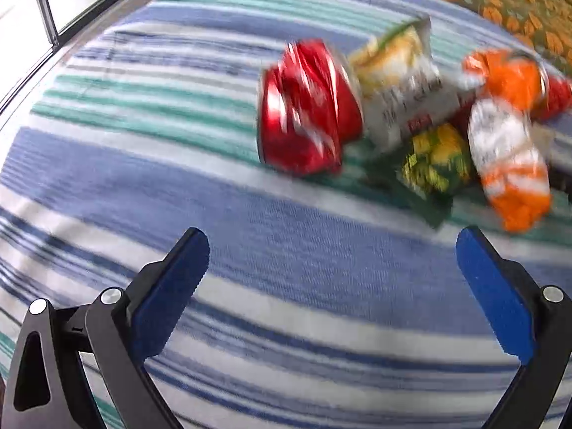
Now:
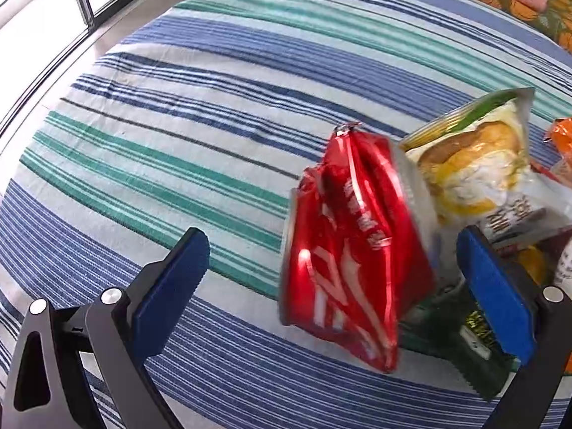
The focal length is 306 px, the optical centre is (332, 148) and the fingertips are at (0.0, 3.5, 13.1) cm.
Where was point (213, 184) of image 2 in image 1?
[201, 101]
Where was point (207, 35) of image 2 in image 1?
[186, 15]
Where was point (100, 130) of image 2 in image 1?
[105, 80]
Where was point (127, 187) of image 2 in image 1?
[132, 109]
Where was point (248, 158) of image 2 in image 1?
[226, 83]
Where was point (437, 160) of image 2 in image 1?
[363, 64]
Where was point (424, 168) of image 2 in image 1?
[355, 68]
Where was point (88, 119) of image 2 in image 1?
[93, 76]
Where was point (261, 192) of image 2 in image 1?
[237, 102]
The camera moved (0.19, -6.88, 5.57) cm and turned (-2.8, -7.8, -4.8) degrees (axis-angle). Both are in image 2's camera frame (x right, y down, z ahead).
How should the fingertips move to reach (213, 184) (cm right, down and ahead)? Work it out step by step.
In image 1: (201, 101)
Lens distortion: too large to triangulate
Depth ≈ 15.2 cm
Right of the camera ≈ -6.3 cm
Down from the camera ≈ 1.9 cm
From the fingertips = (right, down, depth) − fingertips = (-6.3, 1.9, 15.2) − (0.0, 3.5, 13.1) = (-6.3, -1.6, 2.1) cm
Between the fingers? no
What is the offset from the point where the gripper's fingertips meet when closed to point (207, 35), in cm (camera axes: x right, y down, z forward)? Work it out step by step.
In image 1: (186, 15)
Lens distortion: too large to triangulate
Depth ≈ 22.5 cm
Right of the camera ≈ -10.3 cm
Down from the camera ≈ -9.3 cm
From the fingertips = (right, down, depth) − fingertips = (-10.3, -9.3, 22.5) − (0.0, 3.5, 13.1) = (-10.3, -12.8, 9.4) cm
Between the fingers? no
